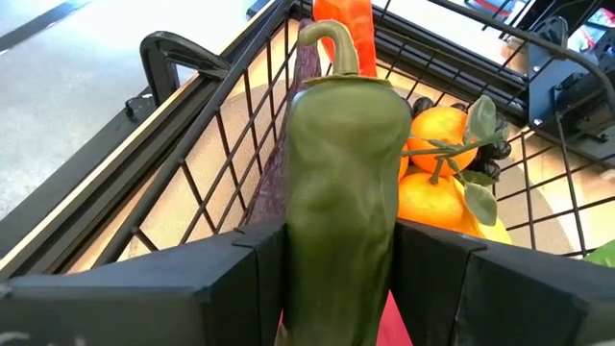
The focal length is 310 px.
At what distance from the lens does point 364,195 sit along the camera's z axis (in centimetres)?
8.7

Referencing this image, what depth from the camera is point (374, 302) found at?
3.61 inches

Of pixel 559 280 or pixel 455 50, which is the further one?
pixel 455 50

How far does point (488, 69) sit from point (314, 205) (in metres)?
0.411

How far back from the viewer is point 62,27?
4.295 ft

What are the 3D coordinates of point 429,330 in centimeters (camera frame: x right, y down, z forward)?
(2.9, 3.7, 7.5)

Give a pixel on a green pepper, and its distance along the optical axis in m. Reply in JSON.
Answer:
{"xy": [347, 144], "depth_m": 0.088}

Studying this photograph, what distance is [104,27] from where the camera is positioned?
4.479ft

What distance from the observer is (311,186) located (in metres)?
0.089

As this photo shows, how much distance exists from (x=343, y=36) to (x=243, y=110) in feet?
0.673

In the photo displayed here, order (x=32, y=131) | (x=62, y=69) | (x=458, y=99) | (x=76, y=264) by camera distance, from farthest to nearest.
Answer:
(x=62, y=69) → (x=32, y=131) → (x=458, y=99) → (x=76, y=264)

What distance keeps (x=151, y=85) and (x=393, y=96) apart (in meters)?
0.300

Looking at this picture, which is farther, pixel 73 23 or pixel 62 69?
pixel 73 23

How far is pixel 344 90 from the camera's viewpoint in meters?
0.093

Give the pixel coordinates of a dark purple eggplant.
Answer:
[307,66]

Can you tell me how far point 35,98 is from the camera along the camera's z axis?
3.604 ft

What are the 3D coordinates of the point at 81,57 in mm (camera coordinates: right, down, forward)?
(-927, -483, 1247)

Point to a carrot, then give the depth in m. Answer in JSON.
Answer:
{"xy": [357, 23], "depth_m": 0.218}

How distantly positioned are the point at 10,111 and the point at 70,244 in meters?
1.243

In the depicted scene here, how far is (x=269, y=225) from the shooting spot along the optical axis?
8.7 centimetres
